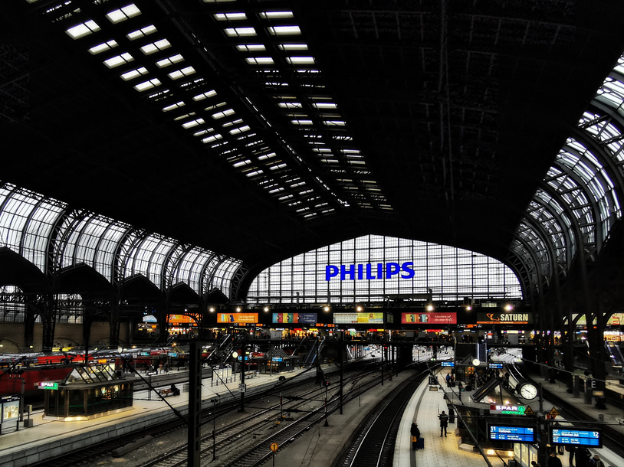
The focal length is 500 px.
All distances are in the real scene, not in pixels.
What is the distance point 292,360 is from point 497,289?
33.4 metres

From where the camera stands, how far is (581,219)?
139 feet

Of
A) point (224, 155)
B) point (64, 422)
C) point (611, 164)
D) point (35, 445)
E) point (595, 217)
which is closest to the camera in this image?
point (35, 445)

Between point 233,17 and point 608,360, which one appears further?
point 608,360

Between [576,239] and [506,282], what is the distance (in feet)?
128

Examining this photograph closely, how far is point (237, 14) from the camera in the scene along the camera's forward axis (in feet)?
87.2

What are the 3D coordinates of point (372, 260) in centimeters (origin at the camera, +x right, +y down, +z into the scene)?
(915, 475, 7910)

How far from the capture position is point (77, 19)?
25631mm

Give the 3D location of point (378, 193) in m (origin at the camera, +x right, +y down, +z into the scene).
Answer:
(7.22, -4.08, 58.77)

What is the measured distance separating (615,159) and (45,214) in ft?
162

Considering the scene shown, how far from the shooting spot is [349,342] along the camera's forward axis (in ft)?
157

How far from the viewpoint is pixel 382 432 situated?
28992 mm

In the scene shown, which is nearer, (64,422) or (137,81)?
(64,422)

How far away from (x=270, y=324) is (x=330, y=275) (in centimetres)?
1784

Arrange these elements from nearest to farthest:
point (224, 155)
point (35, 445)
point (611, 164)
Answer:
point (35, 445)
point (611, 164)
point (224, 155)

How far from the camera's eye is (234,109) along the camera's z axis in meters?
37.1

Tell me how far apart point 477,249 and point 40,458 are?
67994 mm

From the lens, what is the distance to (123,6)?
25.3 m

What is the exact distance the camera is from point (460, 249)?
77748 mm

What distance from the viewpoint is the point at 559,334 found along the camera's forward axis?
5338 centimetres

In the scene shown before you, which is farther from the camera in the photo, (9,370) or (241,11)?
(241,11)

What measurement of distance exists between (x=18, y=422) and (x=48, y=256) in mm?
33147

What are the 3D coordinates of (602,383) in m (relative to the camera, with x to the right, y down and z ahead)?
(19.81, 10.53, 35.22)
